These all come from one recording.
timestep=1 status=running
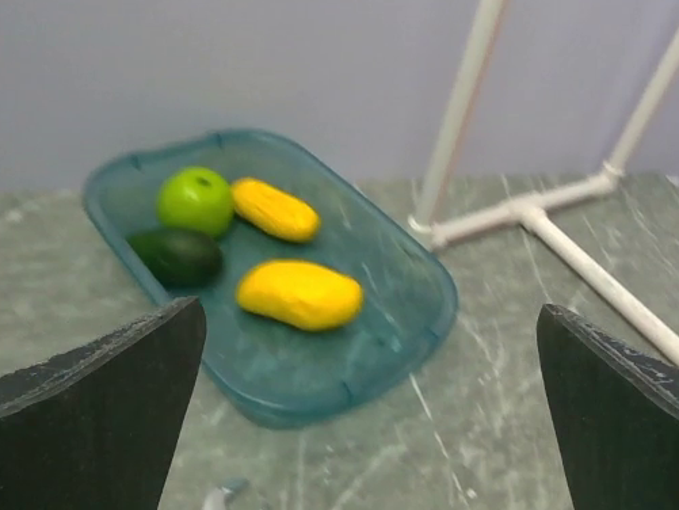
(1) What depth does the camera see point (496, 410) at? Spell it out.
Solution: fifty-six centimetres
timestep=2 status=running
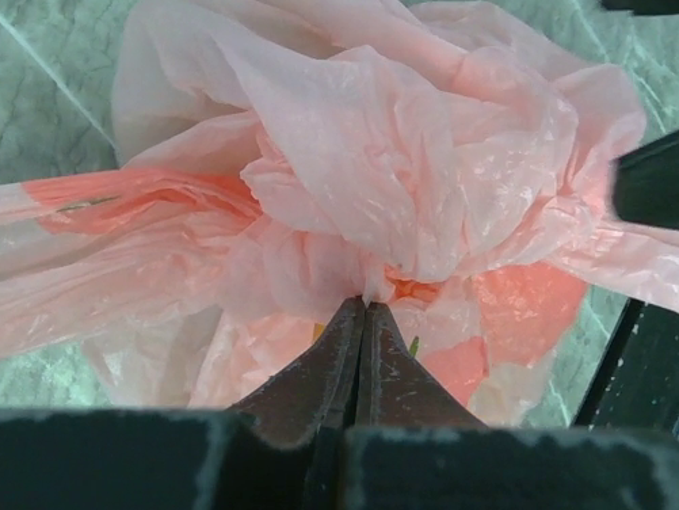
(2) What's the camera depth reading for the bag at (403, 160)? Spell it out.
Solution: thirteen centimetres
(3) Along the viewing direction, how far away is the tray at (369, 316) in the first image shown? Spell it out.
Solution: sixty-three centimetres
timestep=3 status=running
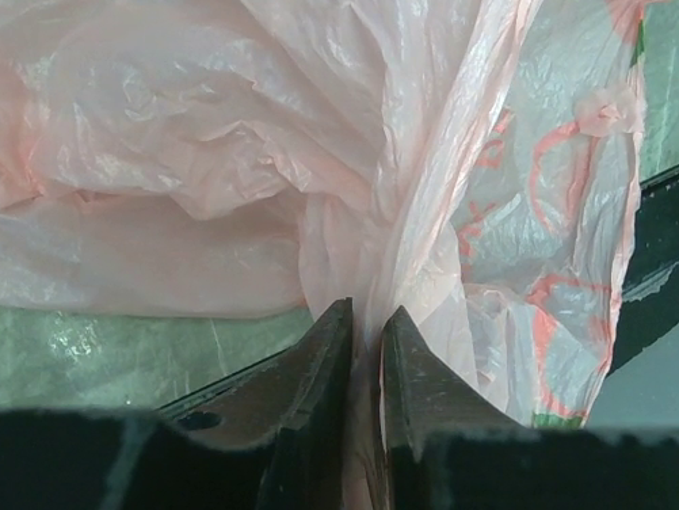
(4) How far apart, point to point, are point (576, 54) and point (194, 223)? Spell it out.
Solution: twenty centimetres
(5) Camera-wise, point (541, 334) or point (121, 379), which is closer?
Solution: point (541, 334)
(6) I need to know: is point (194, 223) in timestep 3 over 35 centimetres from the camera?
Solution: no
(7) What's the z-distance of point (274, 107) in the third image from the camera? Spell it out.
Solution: nineteen centimetres
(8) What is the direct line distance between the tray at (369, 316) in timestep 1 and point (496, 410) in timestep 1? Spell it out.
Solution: sixteen centimetres
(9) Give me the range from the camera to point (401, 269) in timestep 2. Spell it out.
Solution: fourteen centimetres
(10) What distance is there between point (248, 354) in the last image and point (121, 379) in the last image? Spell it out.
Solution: five centimetres
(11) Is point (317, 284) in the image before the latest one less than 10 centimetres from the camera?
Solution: no
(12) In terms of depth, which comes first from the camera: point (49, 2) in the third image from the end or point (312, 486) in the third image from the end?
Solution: point (312, 486) in the third image from the end
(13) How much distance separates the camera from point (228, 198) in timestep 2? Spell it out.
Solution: seventeen centimetres
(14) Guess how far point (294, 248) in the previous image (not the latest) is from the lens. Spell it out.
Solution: sixteen centimetres
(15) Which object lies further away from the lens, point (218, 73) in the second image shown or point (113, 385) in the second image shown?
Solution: point (113, 385) in the second image shown
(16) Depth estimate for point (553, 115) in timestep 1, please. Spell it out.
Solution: eighty-three centimetres
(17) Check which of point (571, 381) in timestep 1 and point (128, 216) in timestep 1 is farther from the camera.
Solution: point (128, 216) in timestep 1
